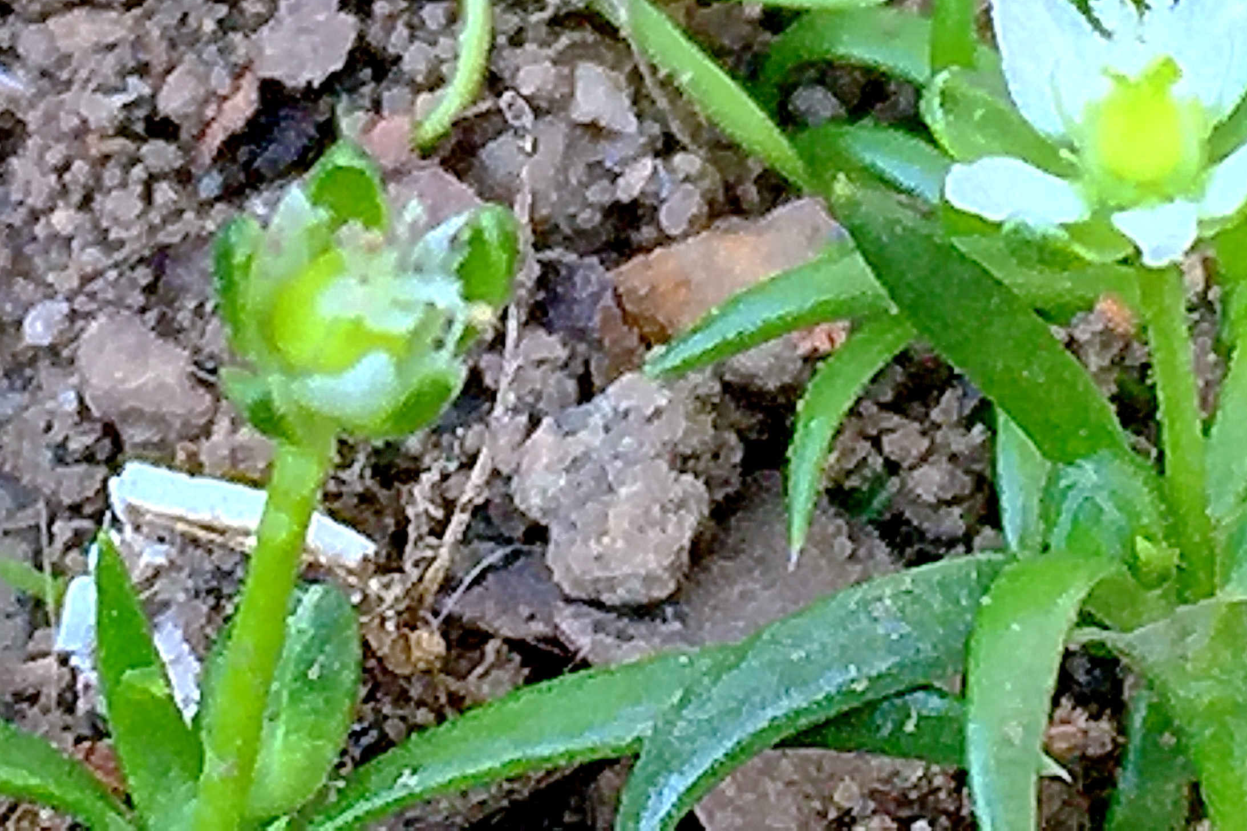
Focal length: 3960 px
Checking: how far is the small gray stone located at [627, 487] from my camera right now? around 9.0 cm
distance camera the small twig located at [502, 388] around 9.2 cm
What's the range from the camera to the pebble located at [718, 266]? around 9.4 cm
